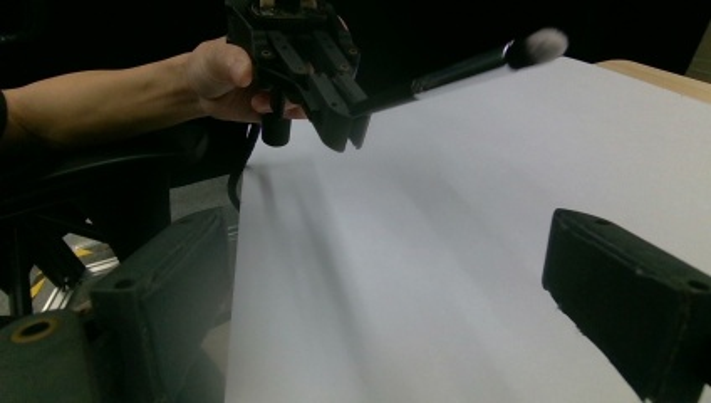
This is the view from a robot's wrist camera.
range the point at (443, 222) to the point at (554, 358) (inches) = 5.0
camera range to the point at (520, 76) (inches) = 20.6
the point at (443, 222) distance from viewpoint (inches) = 11.8
the point at (582, 319) depth (from camera) (inches) = 3.2
less depth (the point at (83, 98) vs the point at (554, 358)) = point at (554, 358)
the point at (136, 93) distance from the point at (83, 98) (inches) = 2.3
